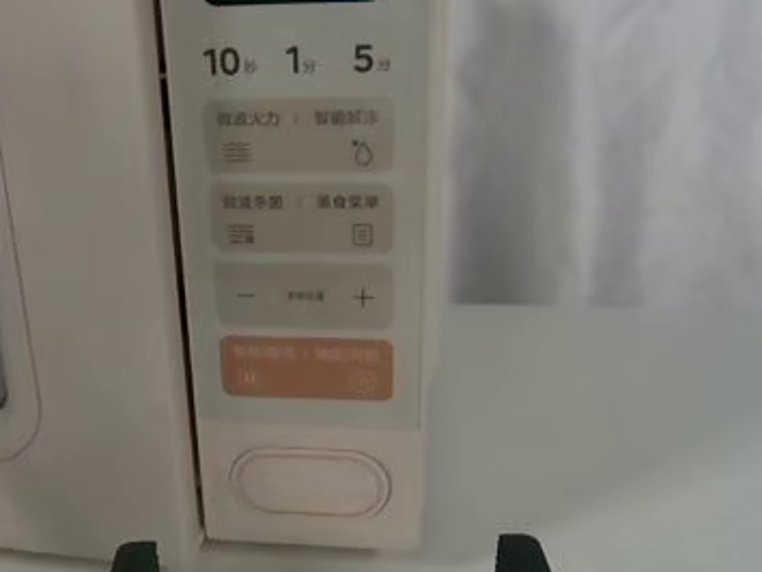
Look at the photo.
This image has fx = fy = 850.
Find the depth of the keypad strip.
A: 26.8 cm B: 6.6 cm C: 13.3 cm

A: 26.8 cm

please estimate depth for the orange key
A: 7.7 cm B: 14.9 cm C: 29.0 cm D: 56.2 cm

C: 29.0 cm

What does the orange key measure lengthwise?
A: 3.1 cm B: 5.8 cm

B: 5.8 cm

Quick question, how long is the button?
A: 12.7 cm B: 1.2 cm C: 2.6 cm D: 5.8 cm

D: 5.8 cm

